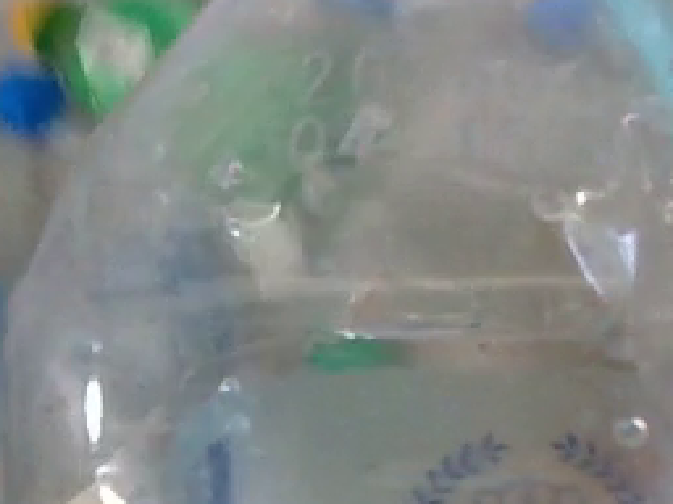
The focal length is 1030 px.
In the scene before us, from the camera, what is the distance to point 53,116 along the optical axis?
1.515 ft

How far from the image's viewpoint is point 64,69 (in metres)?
0.44

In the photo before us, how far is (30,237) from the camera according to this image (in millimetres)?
444

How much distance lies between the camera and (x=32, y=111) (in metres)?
0.45

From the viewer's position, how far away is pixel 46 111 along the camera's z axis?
1.493ft
